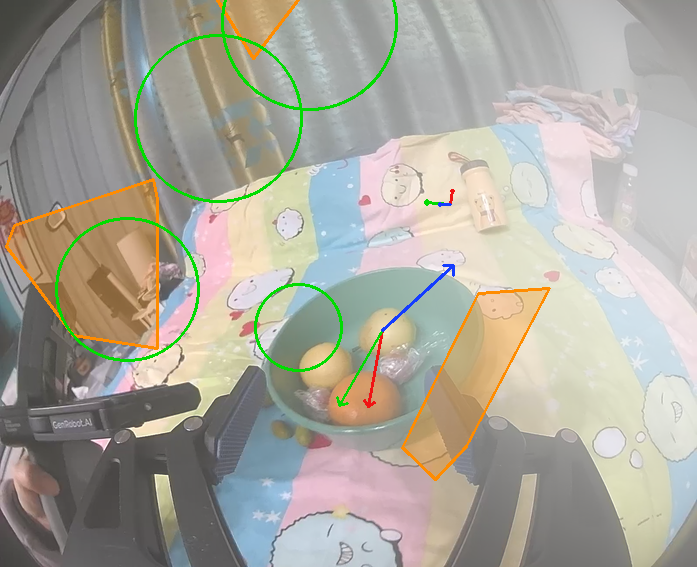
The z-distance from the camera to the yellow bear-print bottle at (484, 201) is 43 cm.
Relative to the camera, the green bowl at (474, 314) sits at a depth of 22 cm.
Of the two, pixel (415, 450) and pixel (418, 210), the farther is pixel (418, 210).
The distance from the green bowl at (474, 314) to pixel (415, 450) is 13 cm.
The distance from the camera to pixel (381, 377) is 23 cm.
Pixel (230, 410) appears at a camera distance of 8 cm.
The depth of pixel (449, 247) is 46 cm.
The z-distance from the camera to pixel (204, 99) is 79 cm.
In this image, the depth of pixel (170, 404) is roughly 13 cm.
